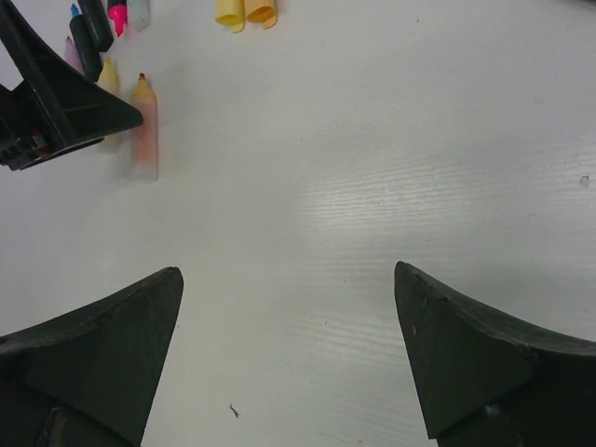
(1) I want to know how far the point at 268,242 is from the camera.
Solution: approx. 28 cm
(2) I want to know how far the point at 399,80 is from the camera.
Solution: approx. 22 cm
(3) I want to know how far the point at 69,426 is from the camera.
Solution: approx. 8 cm
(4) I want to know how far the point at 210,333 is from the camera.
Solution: approx. 32 cm
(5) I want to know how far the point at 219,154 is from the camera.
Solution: approx. 31 cm
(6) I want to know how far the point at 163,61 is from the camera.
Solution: approx. 35 cm
